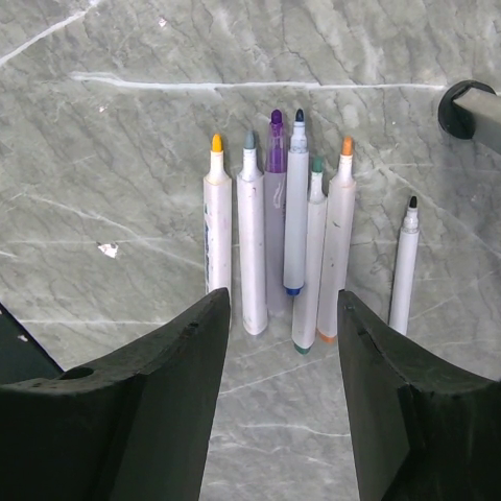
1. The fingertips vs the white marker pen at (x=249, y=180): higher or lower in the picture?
Lower
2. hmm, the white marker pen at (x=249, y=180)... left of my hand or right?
Left
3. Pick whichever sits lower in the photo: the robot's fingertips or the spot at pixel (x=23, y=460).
The spot at pixel (x=23, y=460)
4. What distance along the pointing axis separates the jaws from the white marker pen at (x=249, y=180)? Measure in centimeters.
Approximately 5.7 cm
